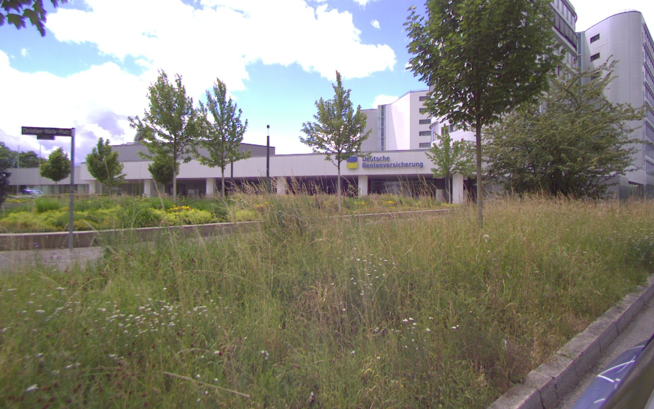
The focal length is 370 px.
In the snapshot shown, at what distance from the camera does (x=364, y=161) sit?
39623mm

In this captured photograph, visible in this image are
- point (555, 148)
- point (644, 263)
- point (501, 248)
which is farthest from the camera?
point (555, 148)

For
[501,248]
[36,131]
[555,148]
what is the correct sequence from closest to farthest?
[501,248], [36,131], [555,148]

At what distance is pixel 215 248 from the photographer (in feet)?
17.7

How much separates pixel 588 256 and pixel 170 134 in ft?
54.0

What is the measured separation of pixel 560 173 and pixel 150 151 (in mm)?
17484

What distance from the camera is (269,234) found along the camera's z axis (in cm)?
521

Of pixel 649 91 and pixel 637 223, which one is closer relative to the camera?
pixel 637 223

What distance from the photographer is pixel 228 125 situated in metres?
19.5

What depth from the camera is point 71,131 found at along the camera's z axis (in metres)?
8.93

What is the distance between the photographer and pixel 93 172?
30840 millimetres

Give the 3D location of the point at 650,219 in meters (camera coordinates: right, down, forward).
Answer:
(8.99, 0.41, 10.63)

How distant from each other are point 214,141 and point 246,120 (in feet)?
7.26

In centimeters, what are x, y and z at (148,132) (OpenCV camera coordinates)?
(-757, -294, 1529)

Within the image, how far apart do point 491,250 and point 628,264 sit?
2.75 metres

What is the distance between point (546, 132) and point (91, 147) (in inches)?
1288

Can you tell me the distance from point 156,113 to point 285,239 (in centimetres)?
1626

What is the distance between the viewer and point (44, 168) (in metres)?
32.2

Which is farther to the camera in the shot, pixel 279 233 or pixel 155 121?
pixel 155 121

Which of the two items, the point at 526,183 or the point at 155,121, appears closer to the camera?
the point at 155,121

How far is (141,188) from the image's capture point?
53549 millimetres

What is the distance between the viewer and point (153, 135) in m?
18.0

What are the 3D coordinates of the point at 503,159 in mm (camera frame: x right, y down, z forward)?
(7252, -1792, 15455)
